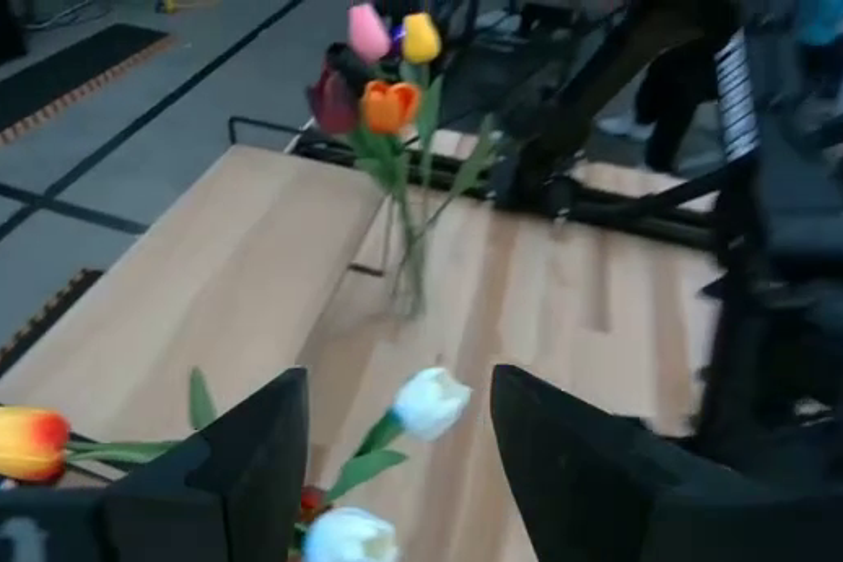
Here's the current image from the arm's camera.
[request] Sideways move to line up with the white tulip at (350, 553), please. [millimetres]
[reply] left: 13
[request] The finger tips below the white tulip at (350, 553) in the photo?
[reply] no
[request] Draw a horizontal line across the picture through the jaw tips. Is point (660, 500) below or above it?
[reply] below
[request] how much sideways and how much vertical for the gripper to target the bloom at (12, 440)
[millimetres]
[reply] left: 165, down: 84
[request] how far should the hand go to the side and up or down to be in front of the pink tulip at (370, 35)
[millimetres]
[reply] left: 0, up: 112
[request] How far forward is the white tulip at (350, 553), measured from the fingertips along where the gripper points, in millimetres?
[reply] 75
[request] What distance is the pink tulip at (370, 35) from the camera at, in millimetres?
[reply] 439
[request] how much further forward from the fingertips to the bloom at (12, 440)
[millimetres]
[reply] 101
